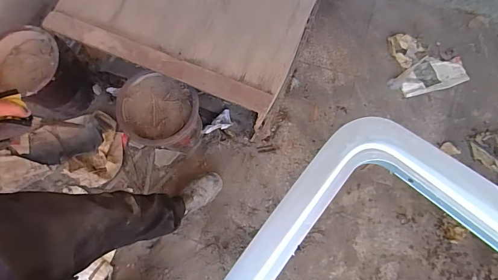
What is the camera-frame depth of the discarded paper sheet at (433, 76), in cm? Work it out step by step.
Edge pixels: (387, 84), (463, 66)
Actual span across the line of sight ≈ 31.6 cm
Span in pixels = √((463 - 387)² + (84 - 66)²) = 78 px
Focal length ≈ 340 px
Distance = focal length · actual span / span in pixels = 340 · 31.6 / 78 = 137.7 cm
